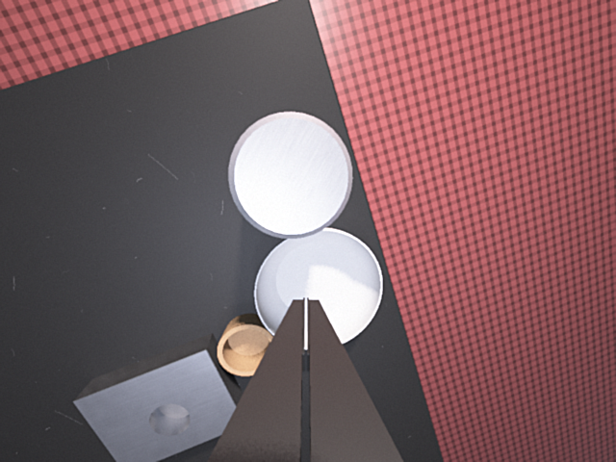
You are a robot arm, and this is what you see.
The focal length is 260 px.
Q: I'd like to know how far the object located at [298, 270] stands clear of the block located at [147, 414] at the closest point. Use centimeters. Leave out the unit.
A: 6.3
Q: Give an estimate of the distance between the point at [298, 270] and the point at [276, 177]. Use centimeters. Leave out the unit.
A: 14.7
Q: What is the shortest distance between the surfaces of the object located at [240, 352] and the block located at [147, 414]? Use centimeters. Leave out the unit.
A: 0.5
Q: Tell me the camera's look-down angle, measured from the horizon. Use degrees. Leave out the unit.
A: 75
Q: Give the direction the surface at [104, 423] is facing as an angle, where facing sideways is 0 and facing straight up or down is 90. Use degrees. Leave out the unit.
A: 90
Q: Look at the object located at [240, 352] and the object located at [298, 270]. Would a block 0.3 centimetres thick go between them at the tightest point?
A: yep
